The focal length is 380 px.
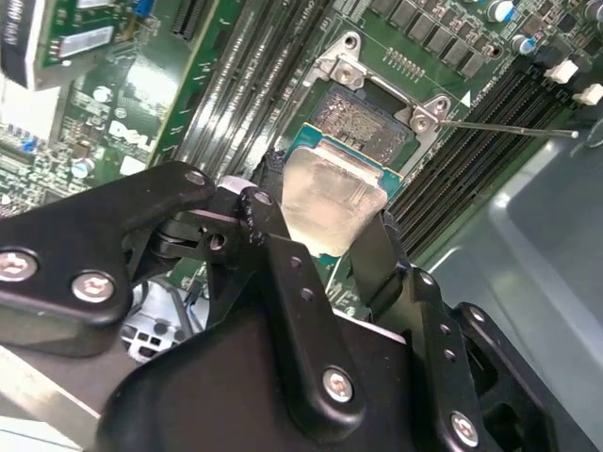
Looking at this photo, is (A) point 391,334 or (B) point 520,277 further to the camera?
(B) point 520,277

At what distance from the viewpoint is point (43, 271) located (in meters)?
0.06

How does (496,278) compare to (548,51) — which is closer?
(548,51)

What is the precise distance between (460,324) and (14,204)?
0.25m

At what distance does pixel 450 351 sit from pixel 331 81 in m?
0.14

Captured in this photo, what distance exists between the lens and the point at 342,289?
26.0cm

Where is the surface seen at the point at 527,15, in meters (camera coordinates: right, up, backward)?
(0.102, 0.094, -0.166)

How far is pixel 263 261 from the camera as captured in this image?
86mm

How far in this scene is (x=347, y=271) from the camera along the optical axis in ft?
0.82

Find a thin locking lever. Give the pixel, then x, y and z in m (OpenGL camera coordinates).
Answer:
(514, 128), at (0.111, 0.049, -0.191)

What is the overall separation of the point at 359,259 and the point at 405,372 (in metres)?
0.07

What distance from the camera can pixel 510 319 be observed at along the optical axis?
0.18 metres

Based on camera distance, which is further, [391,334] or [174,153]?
[174,153]

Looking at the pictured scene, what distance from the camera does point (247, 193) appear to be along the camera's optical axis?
113 millimetres

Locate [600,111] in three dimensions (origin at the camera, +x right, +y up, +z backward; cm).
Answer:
(14.7, 5.5, -18.0)

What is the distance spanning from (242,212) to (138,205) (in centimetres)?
3.0

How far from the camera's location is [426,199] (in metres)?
0.21

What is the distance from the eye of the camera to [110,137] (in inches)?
7.80
